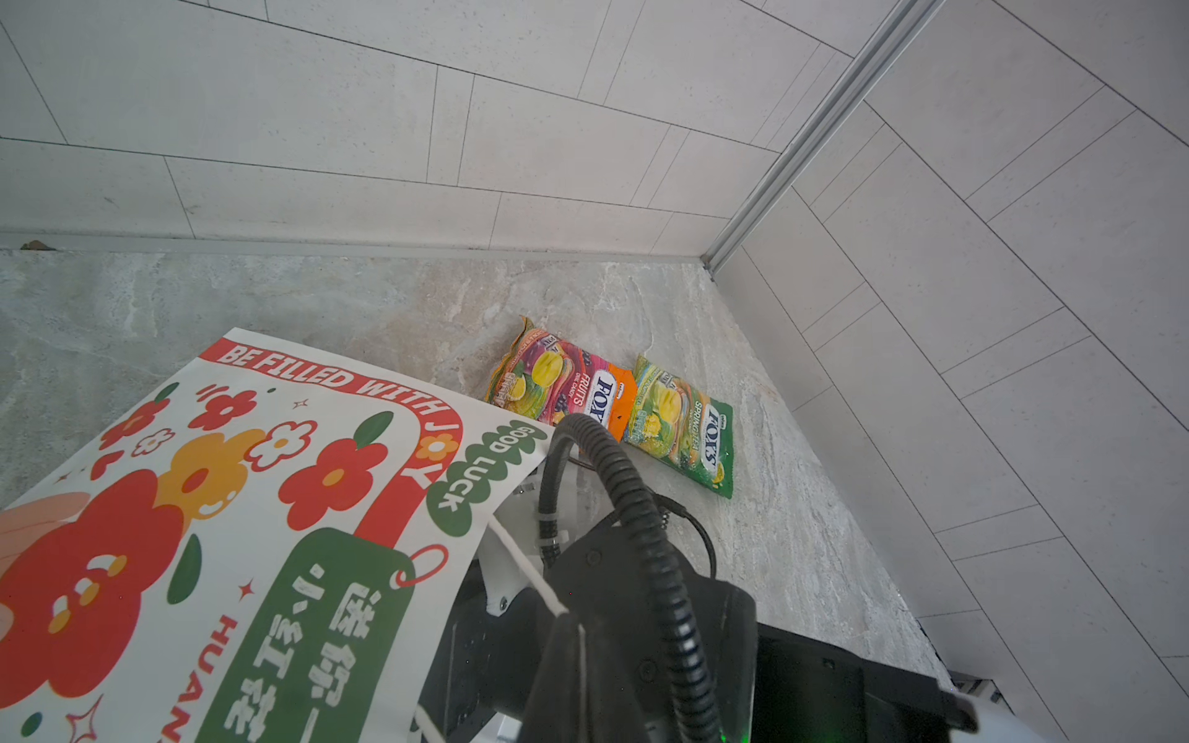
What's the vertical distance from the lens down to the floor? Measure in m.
0.40
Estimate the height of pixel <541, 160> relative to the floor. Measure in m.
0.12
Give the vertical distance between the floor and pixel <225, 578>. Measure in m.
0.23
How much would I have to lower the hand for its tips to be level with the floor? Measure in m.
0.30
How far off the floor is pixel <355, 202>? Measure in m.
0.04
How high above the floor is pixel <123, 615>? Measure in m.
0.23
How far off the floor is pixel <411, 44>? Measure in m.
0.20
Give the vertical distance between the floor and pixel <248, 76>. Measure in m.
0.15
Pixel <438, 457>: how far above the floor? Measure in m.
0.25
